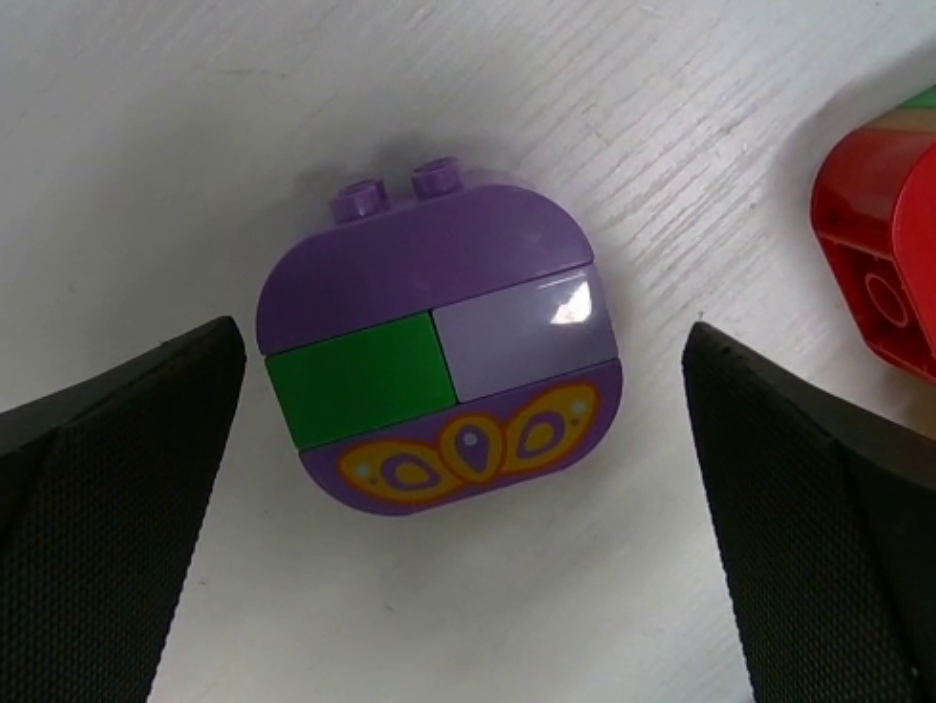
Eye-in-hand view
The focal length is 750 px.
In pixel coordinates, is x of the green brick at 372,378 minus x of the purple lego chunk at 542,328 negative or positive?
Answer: Negative.
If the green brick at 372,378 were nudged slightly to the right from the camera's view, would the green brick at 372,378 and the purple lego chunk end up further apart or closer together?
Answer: Closer together.
